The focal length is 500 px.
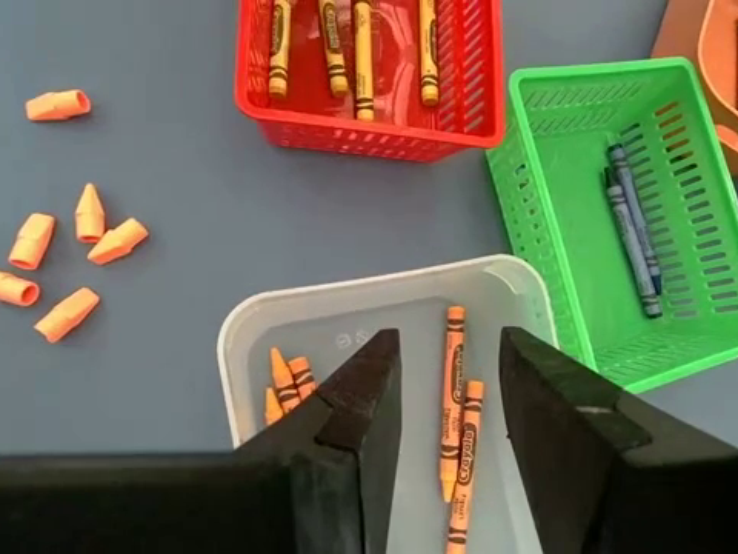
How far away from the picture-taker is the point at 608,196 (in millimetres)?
282

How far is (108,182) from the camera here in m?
0.232

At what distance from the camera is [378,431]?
71mm

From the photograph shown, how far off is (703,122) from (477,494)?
220 mm

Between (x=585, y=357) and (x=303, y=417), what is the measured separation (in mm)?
170

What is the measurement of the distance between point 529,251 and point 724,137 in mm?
141

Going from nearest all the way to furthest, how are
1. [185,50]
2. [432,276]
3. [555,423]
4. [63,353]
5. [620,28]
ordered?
[555,423], [432,276], [63,353], [185,50], [620,28]

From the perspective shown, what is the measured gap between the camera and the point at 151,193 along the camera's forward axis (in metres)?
0.235

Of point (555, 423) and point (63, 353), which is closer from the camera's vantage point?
point (555, 423)

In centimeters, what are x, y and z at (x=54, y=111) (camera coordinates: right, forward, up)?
(-13.7, 22.6, 7.2)

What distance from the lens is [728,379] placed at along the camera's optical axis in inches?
11.22

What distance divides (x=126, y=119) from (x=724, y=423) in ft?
1.190

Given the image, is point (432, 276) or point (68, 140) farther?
point (68, 140)

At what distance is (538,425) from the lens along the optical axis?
81 mm

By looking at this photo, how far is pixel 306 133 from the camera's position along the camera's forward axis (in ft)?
0.717

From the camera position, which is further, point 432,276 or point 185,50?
point 185,50

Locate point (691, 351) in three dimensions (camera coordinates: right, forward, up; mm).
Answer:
(157, 231, -36)

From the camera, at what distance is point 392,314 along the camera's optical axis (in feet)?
0.814

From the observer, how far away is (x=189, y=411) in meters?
0.222

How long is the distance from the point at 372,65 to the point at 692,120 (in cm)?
17.0

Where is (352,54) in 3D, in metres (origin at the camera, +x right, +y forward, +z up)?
(-0.008, 0.266, 0.118)

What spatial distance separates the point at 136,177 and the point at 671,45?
30.4 cm

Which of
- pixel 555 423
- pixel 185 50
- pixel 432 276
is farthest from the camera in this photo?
pixel 185 50
